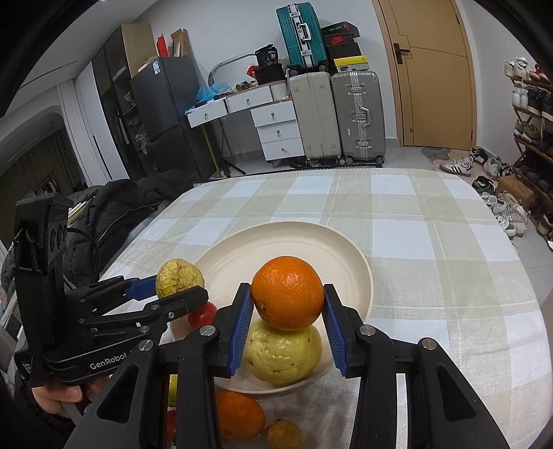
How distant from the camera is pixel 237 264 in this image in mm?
266

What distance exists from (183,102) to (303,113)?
54.92 inches

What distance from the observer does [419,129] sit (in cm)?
194.0

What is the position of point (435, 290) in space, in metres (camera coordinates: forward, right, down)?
(0.175, 0.154, 0.054)

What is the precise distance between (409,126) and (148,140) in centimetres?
336.2

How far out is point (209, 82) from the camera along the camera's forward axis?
1939 mm

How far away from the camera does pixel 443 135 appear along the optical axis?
1.855m

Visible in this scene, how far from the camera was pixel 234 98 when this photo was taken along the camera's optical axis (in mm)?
1724

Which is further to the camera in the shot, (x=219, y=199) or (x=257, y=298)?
(x=219, y=199)

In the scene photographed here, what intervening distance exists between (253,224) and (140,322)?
0.829 feet

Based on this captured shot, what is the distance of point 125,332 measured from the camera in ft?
0.316

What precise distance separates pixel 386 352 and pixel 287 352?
2.86 inches

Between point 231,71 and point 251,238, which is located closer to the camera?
point 251,238

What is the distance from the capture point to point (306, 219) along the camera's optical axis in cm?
32.5

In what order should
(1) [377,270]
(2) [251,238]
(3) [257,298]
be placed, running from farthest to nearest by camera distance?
1. (2) [251,238]
2. (1) [377,270]
3. (3) [257,298]

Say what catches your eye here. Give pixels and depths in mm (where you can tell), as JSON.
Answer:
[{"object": "plate", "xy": [310, 249], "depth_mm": 259}, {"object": "small yellow-brown fruit", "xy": [283, 433]}, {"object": "red fruit", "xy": [202, 313]}, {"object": "yellow guava", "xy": [283, 354], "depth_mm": 119}]

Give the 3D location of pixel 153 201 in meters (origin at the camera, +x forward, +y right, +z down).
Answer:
(0.794, -0.584, -0.163)

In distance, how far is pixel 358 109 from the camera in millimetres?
1558
